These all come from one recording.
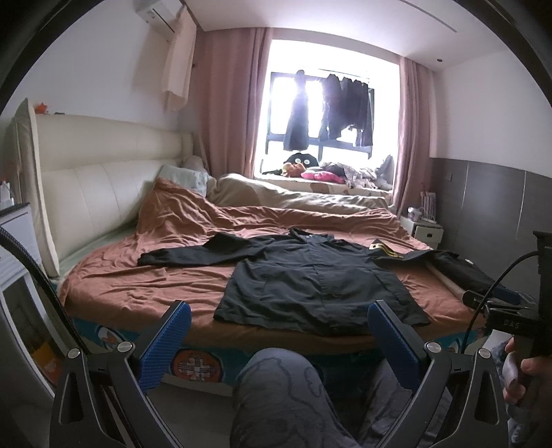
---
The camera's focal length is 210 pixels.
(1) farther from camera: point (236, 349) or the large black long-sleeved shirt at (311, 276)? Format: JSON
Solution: {"answer": "large black long-sleeved shirt at (311, 276)"}
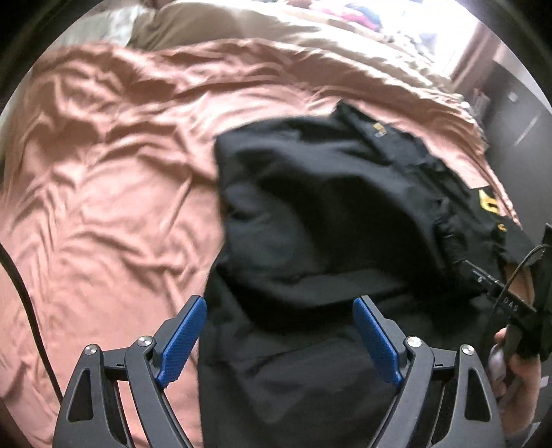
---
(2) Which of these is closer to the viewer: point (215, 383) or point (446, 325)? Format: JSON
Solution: {"answer": "point (215, 383)"}
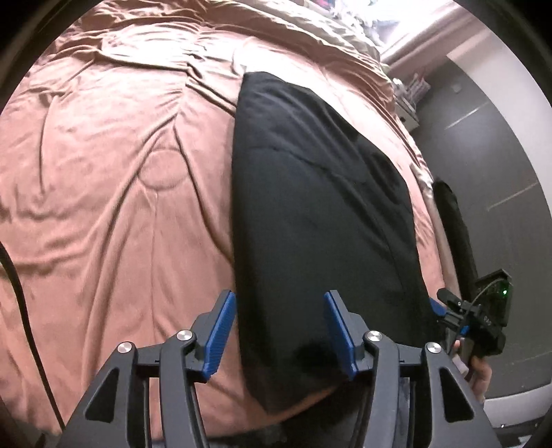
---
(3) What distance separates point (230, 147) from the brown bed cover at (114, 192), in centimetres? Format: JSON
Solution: {"answer_cm": 14.4}
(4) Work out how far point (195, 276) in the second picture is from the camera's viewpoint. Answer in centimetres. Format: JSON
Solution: {"answer_cm": 19.1}
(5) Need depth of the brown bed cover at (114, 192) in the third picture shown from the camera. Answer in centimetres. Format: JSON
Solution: {"answer_cm": 15.0}
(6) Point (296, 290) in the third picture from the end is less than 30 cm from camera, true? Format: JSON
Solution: {"answer": false}
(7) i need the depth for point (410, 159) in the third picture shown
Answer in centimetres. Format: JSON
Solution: {"answer_cm": 58.5}
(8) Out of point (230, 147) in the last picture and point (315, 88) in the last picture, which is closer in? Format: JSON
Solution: {"answer": "point (230, 147) in the last picture"}
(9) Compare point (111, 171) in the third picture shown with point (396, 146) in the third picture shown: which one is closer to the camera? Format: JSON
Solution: {"answer": "point (111, 171) in the third picture shown"}
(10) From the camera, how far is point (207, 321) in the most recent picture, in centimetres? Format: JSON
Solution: {"answer_cm": 8.6}
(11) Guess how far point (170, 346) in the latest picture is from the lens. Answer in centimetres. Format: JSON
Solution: {"answer_cm": 6.6}
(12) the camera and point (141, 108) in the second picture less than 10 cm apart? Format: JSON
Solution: {"answer": false}
